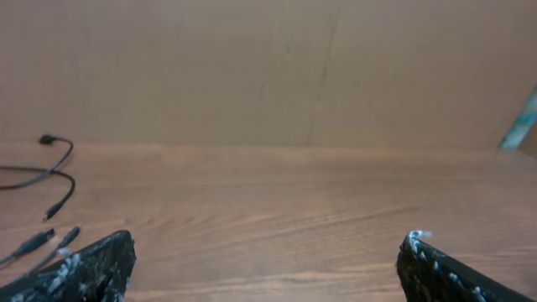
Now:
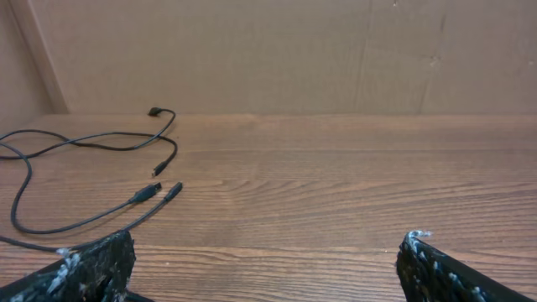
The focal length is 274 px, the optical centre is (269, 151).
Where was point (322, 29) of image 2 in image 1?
[227, 71]
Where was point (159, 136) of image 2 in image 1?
[53, 171]
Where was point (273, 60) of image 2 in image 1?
[181, 95]
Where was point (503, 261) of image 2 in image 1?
[349, 275]
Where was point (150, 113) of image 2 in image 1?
[41, 141]
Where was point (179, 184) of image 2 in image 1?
[76, 229]
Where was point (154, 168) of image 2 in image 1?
[46, 211]
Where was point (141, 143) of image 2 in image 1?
[30, 179]
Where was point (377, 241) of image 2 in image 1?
[263, 269]
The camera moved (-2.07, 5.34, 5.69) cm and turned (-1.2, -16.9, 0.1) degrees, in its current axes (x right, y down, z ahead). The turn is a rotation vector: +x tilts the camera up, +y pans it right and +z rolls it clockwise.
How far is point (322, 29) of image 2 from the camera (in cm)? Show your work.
Match in image 1: (227, 71)
Lens distortion: small
With the camera's turn undone = (227, 71) rotated by (1.2, 16.9, -0.1) degrees = (308, 65)
Parallax in y = 65 - 29 = 36 px
Pixels from centre = 65 - 151 = -86 px
Depth = (focal length * move down - pixels from centre * move ahead) / parallax = (274 * 5.34 - (-86) * 5.69) / 36 = (1463.16 - (-489.34)) / 36 = 1952.5 / 36 = 54.2 cm
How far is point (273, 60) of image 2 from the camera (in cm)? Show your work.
Match in image 1: (181, 95)
Lens distortion: small
With the camera's turn undone = (181, 95) rotated by (1.2, 16.9, -0.1) degrees = (264, 92)
Parallax in y = 92 - 60 = 32 px
Pixels from centre = 92 - 151 = -59 px
Depth = (focal length * move down - pixels from centre * move ahead) / parallax = (274 * 5.34 - (-59) * 5.69) / 32 = (1463.16 - (-335.71)) / 32 = 1798.87 / 32 = 56.2 cm
